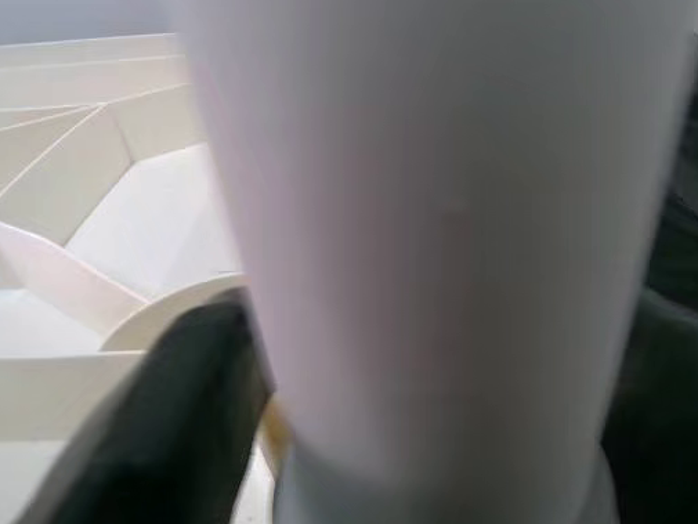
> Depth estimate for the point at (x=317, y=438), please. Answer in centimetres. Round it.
6
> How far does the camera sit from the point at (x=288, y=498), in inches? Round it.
3
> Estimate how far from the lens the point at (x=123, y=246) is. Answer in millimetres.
227
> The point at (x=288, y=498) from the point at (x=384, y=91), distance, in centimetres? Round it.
5
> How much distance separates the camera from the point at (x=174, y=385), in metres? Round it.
0.07
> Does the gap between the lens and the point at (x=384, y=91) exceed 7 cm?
no
